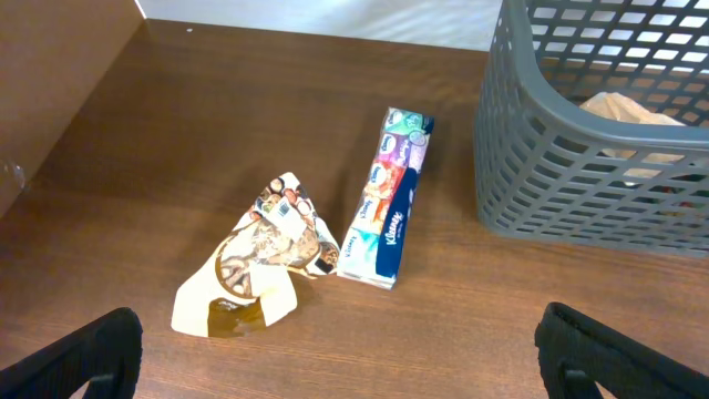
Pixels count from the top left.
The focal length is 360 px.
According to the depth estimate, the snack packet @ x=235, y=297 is 42.3cm from the camera.
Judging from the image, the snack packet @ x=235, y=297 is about 19.3cm long.
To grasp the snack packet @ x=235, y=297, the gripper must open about 11.7cm.
